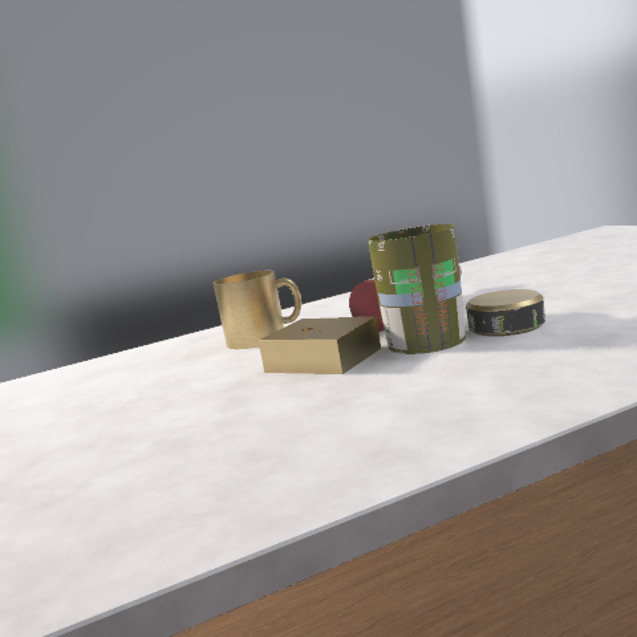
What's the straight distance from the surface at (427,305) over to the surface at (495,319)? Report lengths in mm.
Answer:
roughly 81 mm
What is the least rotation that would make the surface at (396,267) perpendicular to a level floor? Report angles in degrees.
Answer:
roughly 1 deg
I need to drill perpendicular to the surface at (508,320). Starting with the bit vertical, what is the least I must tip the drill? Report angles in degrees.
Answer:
roughly 90 deg
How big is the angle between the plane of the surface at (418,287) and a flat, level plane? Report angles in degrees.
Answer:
roughly 89 deg
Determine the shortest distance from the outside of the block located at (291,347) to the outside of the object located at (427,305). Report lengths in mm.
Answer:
roughly 6 mm
